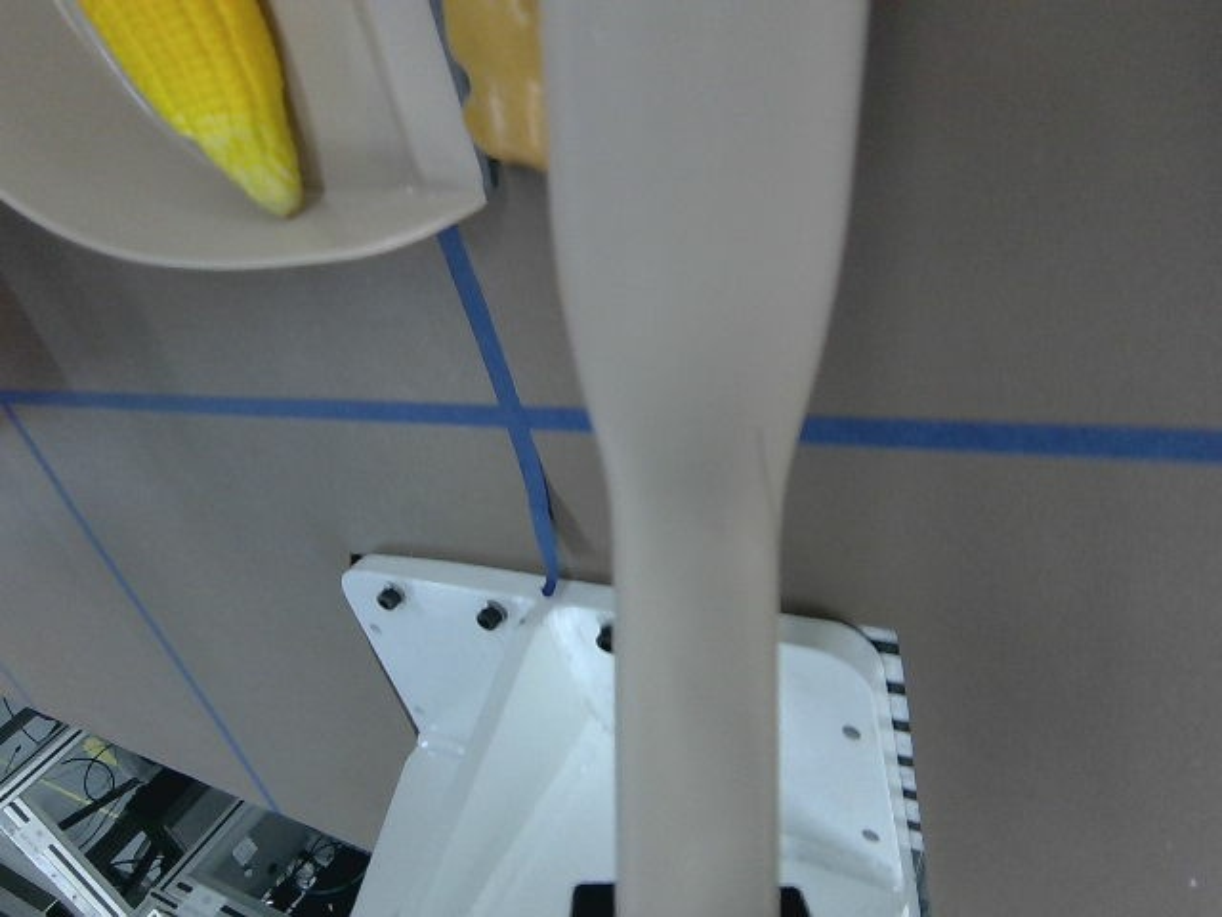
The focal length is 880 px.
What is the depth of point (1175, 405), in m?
0.21
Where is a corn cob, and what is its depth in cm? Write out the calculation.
Location: (201, 62)
Edge pixels: (165, 121), (274, 45)
Size in the image = √((274 − 165)² + (121 − 45)²) = 133 px
Real size ≈ 4.2 cm
Depth = focal length × real size / size in the image = 880 × 4.2 / 133 = 27.8 cm
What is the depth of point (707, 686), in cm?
12.4
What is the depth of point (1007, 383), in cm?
22.9
